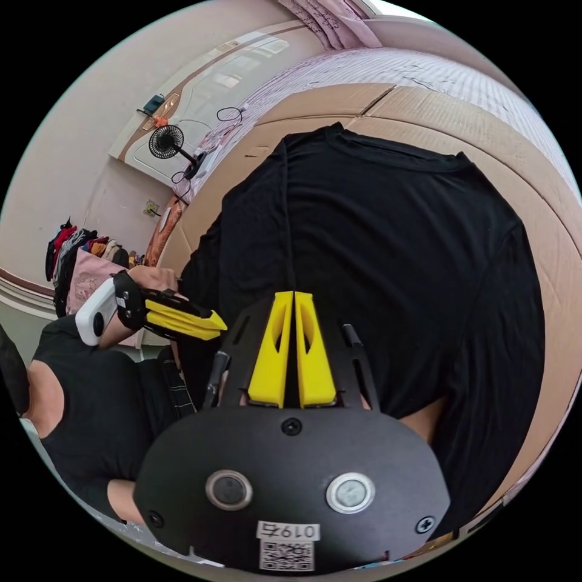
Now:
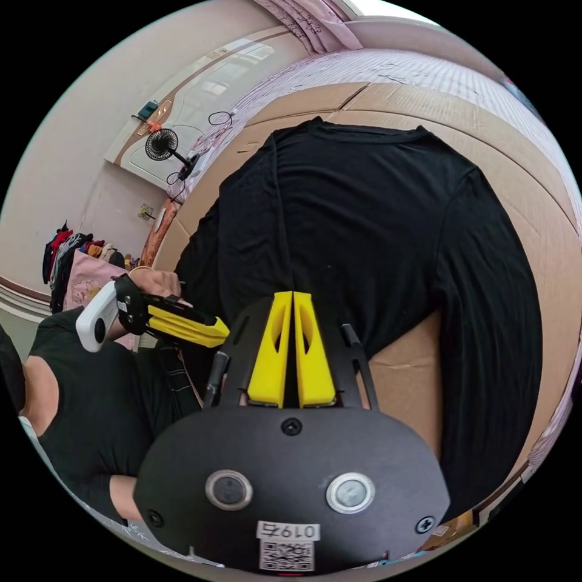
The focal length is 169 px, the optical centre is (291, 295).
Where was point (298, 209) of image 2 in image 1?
[309, 249]
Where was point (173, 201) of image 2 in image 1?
[179, 200]
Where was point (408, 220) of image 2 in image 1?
[437, 289]
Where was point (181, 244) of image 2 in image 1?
[184, 257]
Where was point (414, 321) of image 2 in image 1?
[418, 405]
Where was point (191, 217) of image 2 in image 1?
[194, 227]
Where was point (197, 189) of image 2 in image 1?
[202, 193]
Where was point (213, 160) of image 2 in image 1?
[220, 161]
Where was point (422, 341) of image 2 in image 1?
[420, 421]
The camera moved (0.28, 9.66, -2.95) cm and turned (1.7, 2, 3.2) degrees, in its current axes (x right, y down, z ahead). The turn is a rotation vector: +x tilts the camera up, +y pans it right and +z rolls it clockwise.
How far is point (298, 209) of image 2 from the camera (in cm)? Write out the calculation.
Match in image 1: (309, 249)
Lens distortion: too large to triangulate
Depth by eye ≈ 30.1 cm
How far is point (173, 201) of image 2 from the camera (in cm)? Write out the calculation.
Match in image 1: (179, 200)
Lens distortion: too large to triangulate
Depth by eye ≈ 100.1 cm
